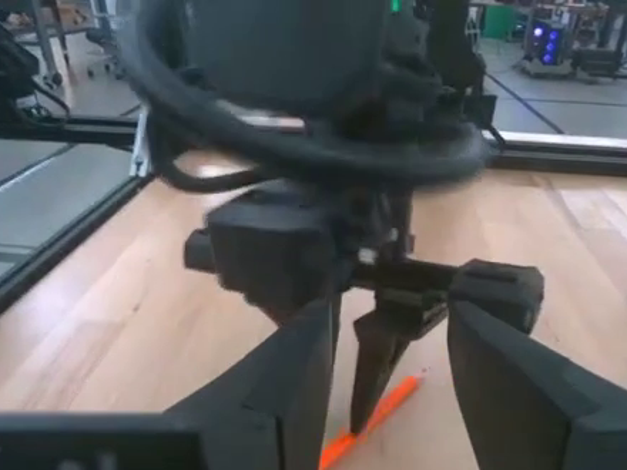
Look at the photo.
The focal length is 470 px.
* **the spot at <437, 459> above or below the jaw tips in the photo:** below
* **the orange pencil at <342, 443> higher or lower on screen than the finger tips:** lower
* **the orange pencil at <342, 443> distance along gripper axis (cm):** 10.0
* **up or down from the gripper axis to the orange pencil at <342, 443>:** down
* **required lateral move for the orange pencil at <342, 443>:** left
